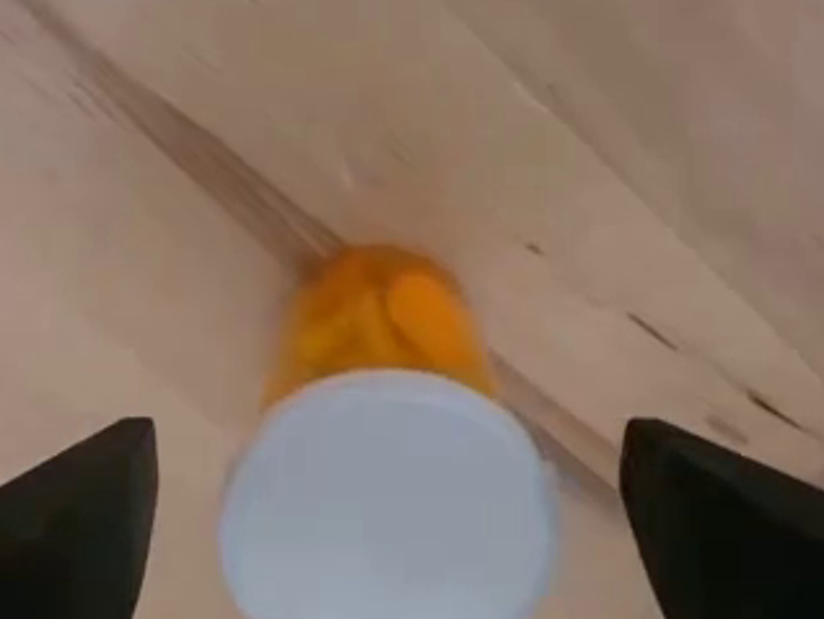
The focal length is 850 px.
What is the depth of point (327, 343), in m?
0.15
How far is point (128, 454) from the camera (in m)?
0.09
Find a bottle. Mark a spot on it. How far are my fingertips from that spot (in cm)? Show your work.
Where the fingertips would meet: at (400, 449), depth ≈ 10.9 cm
Bottle: at (387, 501), depth ≈ 11.1 cm
Ahead = object depth - fingertip depth = 11.1 - 10.9 = 0.2 cm
Right of the fingertips ≈ -0.2 cm
Down from the fingertips ≈ 0.7 cm
Straight-line distance = √(ahead² + right² + down²) = √(0.2² + (-0.2)² + 0.7²) = 0.8 cm
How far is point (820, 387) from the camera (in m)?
0.17
